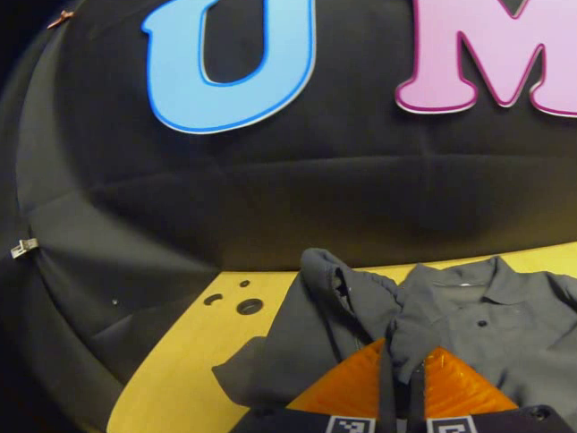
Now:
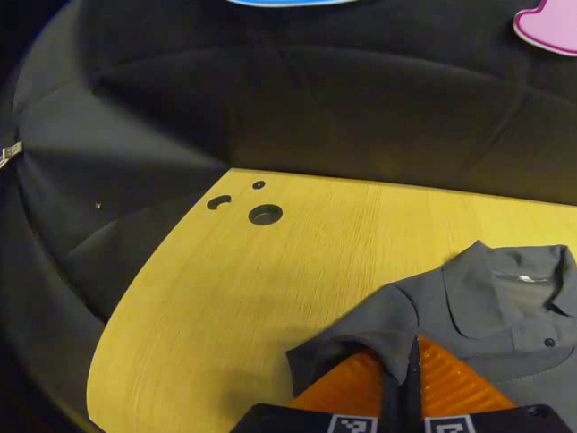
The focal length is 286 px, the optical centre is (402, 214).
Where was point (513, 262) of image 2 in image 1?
[455, 276]
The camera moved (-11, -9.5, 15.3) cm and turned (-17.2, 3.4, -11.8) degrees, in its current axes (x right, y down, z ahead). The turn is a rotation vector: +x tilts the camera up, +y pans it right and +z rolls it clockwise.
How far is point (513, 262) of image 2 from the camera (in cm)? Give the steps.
In image 1: (455, 276)
Lens distortion: too large to triangulate
Depth ≈ 38.6 cm
